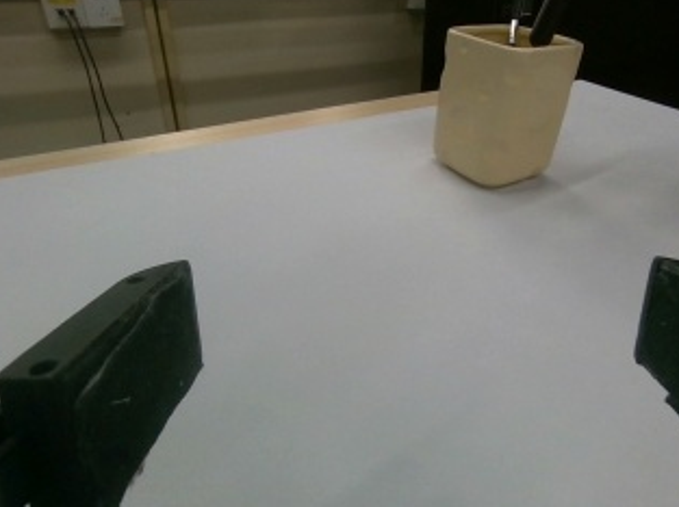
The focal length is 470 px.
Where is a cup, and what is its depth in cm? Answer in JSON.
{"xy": [502, 89], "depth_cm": 33.0}
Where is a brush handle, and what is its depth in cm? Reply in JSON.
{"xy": [549, 16], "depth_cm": 34.1}
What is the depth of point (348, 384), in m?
0.213
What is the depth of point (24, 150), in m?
1.235
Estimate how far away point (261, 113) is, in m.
1.625
